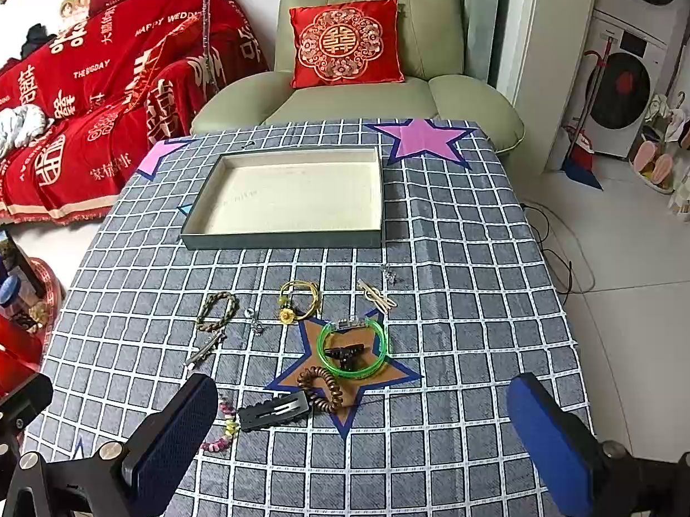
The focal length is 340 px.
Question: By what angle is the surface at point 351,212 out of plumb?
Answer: roughly 89 degrees

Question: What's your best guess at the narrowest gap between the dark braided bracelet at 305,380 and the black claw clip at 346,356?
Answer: roughly 1.6 cm

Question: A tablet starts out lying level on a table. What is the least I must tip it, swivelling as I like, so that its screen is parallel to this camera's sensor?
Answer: roughly 40 degrees

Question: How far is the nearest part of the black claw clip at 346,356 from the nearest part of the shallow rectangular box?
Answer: roughly 14.1 cm

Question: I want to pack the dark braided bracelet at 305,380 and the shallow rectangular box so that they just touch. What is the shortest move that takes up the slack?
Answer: roughly 16.8 cm

